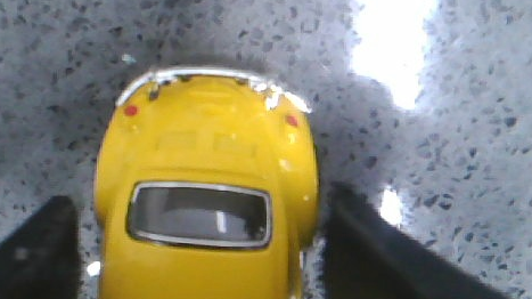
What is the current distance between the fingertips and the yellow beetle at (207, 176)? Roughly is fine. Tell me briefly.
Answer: About 3 cm from the yellow beetle.
